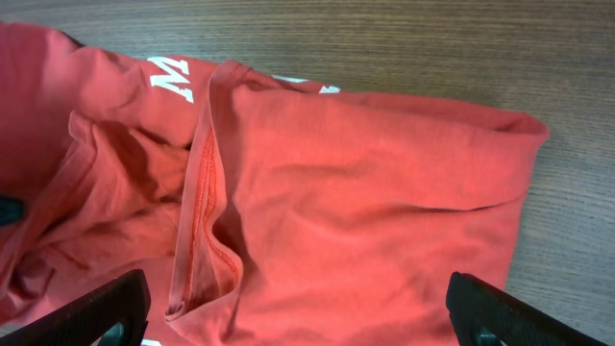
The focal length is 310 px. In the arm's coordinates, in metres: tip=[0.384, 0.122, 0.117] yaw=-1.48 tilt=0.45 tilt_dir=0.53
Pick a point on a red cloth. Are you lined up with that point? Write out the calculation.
Red cloth: pixel (300, 203)
Where the gripper would land: (338, 222)
Gap right in the image ≈ -0.026 m
Gap up in the image ≈ 0.011 m
Image right, in the arm's axes = (cos(yaw), sin(yaw)) = (cos(-1.48), sin(-1.48)) = (0.091, -0.996)
Image up, in the arm's axes = (-sin(yaw), cos(yaw)) = (0.996, 0.091)
Move = gap right · image right + gap up · image up = -0.026 · (0.091, -0.996) + 0.011 · (0.996, 0.091) = (0.009, 0.027) m
Target = tip + move = (0.384, 0.122) + (0.009, 0.027) = (0.393, 0.149) m
Distance to move = √(0.009² + 0.027²) = 0.028 m
Lined up (within 0.02 m)? 0.028 ≥ 0.02, so no
